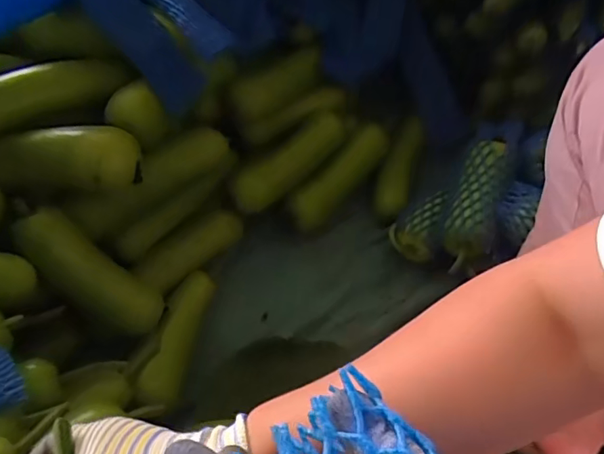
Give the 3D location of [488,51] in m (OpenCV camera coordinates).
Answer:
(0.271, -0.255, 0.743)

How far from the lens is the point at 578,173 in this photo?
18.54 inches

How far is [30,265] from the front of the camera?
526 mm

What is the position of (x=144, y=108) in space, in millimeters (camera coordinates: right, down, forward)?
(-176, -133, 581)

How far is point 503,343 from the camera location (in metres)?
0.264

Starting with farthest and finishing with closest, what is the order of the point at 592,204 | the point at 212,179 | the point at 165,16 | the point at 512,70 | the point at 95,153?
the point at 512,70, the point at 212,179, the point at 165,16, the point at 95,153, the point at 592,204

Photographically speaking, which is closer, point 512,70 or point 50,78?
point 50,78

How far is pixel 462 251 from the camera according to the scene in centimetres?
62.7

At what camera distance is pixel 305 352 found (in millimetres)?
628

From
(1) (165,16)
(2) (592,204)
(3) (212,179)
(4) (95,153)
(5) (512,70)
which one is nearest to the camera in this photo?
(2) (592,204)

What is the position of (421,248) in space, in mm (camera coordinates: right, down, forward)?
(161, 29, 692)

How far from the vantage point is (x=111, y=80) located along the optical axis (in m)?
0.584

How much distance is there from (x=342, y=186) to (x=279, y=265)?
15.3 centimetres

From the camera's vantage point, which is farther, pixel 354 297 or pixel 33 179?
pixel 354 297

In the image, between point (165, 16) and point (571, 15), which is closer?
point (165, 16)

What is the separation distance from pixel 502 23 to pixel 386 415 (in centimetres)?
67.8

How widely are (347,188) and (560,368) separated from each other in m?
0.523

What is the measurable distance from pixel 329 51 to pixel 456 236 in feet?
1.081

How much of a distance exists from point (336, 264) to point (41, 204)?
378 millimetres

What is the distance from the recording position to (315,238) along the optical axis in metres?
0.741

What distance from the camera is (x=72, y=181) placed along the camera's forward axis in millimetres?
537

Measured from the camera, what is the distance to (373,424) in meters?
0.196

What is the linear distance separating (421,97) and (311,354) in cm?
44.0
